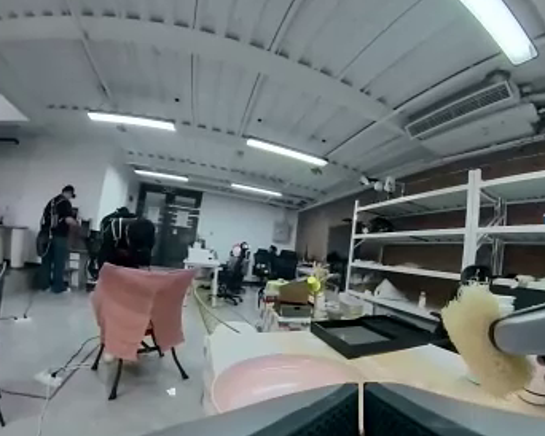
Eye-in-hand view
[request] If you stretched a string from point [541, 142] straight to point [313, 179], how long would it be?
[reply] about 4.47 metres
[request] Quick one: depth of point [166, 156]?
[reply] about 5.82 metres
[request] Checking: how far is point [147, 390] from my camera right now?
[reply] about 1.46 metres
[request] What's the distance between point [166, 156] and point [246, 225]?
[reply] about 2.44 metres
